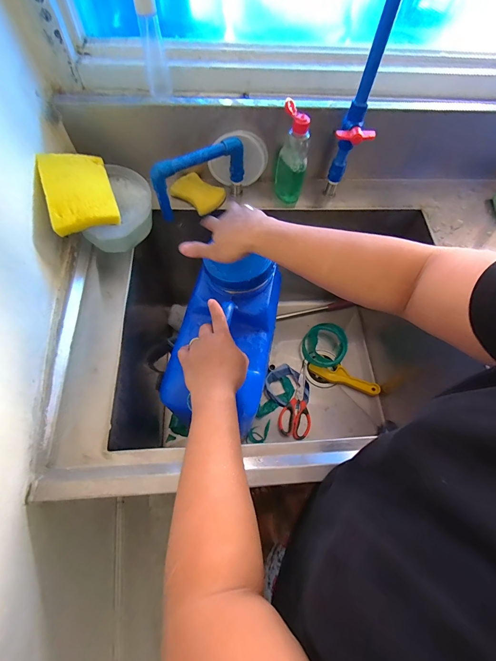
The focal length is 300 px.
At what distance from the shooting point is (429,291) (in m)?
0.300

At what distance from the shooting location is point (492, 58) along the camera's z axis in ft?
1.958

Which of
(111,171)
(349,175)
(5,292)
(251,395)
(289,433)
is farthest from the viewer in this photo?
(289,433)

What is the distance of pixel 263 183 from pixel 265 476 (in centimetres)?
58.3

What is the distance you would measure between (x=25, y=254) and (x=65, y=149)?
0.867ft

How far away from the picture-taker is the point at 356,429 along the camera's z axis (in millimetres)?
807

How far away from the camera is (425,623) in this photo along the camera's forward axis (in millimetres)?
136

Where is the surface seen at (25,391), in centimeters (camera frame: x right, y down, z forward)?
(-29.3, 8.0, 39.8)

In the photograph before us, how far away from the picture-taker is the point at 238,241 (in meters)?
0.413

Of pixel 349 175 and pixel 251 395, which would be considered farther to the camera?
pixel 349 175

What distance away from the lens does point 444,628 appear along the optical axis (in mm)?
131

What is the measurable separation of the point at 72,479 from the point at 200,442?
203 millimetres

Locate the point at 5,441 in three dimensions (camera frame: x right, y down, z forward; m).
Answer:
(-0.287, 0.131, 0.359)

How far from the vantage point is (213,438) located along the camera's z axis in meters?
0.318

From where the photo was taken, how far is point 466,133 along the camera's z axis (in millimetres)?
600

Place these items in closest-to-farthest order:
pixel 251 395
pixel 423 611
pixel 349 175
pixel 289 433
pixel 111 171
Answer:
1. pixel 423 611
2. pixel 251 395
3. pixel 111 171
4. pixel 349 175
5. pixel 289 433

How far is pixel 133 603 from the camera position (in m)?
0.661

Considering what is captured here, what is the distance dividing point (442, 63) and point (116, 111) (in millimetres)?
628

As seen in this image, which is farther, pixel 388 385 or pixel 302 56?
pixel 388 385

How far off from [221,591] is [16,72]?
0.732 metres

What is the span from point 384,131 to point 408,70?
0.431 feet

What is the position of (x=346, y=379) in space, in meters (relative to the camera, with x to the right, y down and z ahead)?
(0.285, 0.141, 0.873)

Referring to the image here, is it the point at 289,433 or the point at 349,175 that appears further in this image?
the point at 289,433
